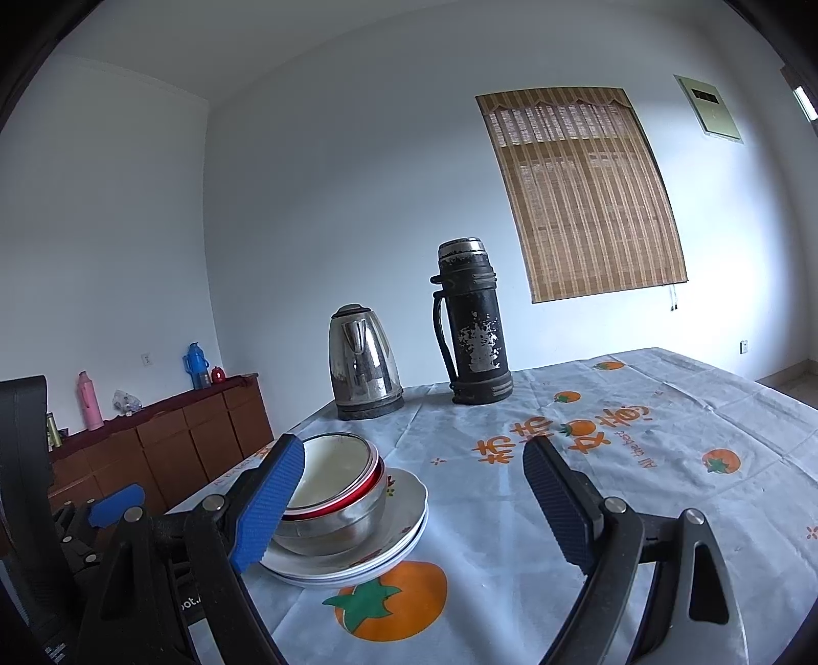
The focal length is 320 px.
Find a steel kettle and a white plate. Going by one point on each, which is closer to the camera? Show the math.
Steel kettle: at (367, 389), depth ~ 68.5 cm
White plate: at (404, 509), depth ~ 26.5 cm
Comparison: 26.5 < 68.5
Answer: white plate
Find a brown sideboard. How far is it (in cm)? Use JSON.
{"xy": [177, 444], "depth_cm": 153.4}
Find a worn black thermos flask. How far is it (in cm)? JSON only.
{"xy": [481, 379], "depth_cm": 61.7}
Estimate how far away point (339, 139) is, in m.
1.92
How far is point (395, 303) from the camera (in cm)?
201.3
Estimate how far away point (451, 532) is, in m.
0.26
